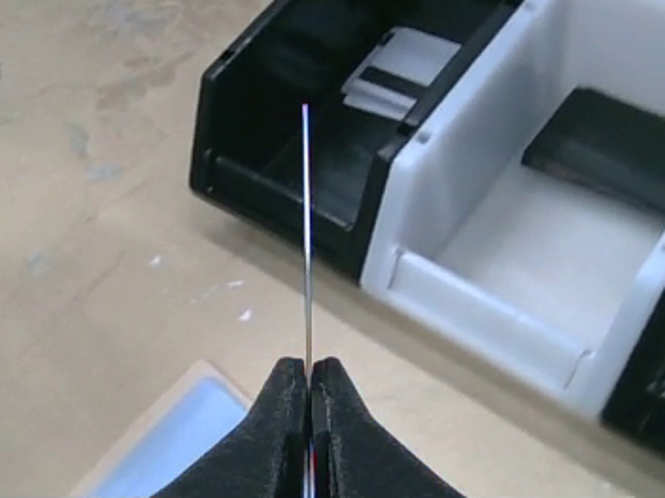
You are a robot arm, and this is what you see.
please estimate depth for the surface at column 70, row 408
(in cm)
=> 39 centimetres.
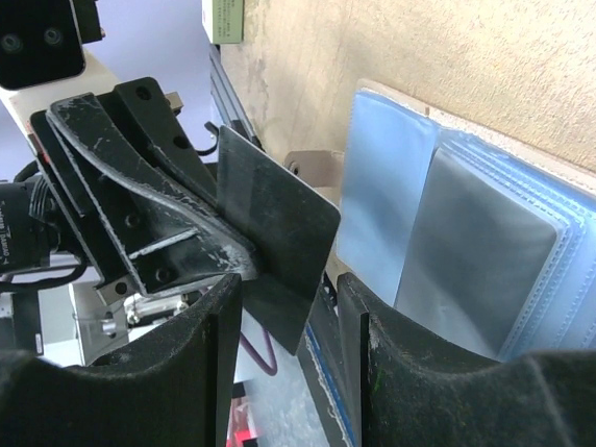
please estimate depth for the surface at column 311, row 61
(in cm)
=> 27 centimetres.
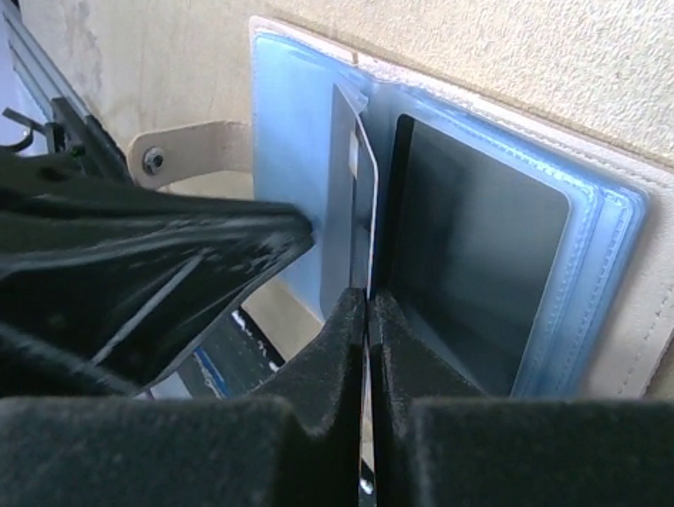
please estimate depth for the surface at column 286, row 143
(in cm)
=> 19 centimetres.
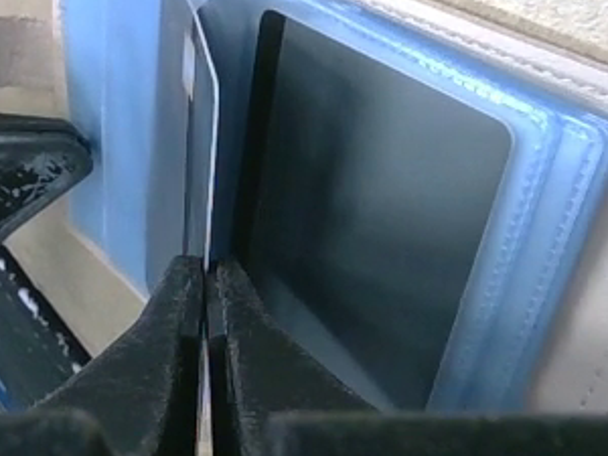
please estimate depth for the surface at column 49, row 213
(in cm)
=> 25 centimetres.
